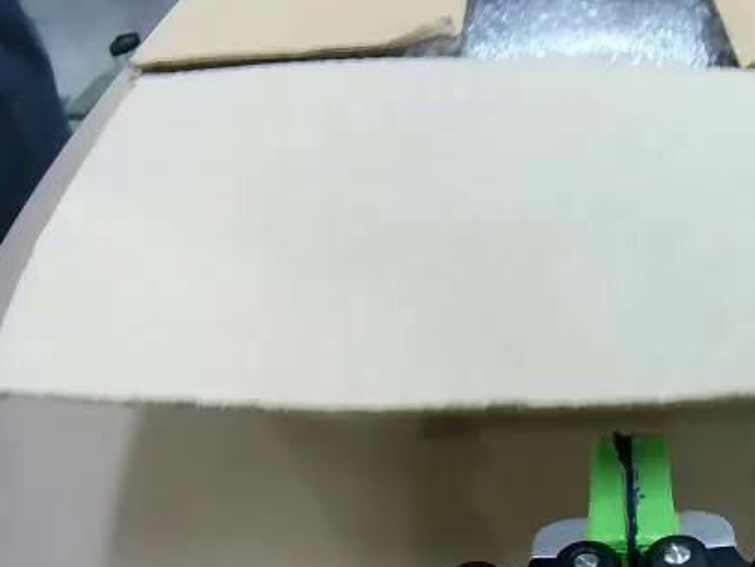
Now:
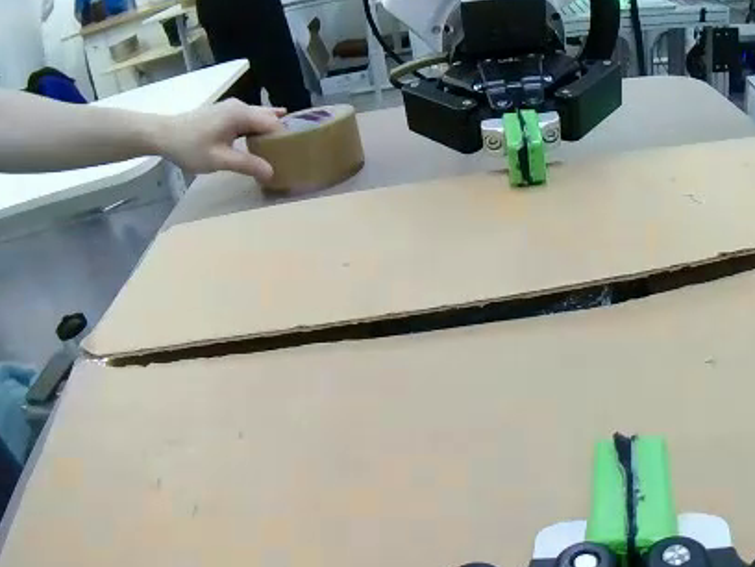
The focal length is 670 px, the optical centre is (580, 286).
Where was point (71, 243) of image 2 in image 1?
out of view
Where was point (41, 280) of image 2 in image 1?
[84, 21]
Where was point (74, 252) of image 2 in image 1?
out of view
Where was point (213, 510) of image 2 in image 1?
out of view
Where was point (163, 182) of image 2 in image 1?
out of view
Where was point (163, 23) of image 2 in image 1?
out of view
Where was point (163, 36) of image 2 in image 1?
out of view
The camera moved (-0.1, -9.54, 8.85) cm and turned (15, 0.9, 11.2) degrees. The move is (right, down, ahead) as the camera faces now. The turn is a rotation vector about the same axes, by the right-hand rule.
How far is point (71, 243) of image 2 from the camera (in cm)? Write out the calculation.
Same point in image 1: out of view, so can't triangulate
Depth ≈ 253.2 cm
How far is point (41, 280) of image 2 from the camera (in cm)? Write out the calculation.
Same point in image 1: (84, 21)
Lens distortion: too large to triangulate
Depth ≈ 223.5 cm
